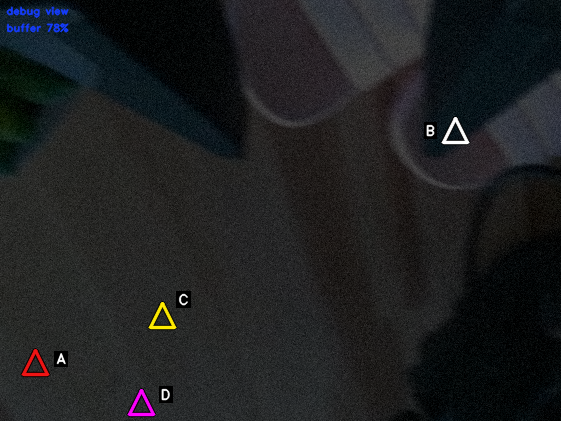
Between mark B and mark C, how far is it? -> 353 mm
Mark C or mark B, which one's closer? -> Mark B
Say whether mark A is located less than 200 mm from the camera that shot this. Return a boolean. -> False
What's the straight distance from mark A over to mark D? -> 78 mm
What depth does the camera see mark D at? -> 440 mm
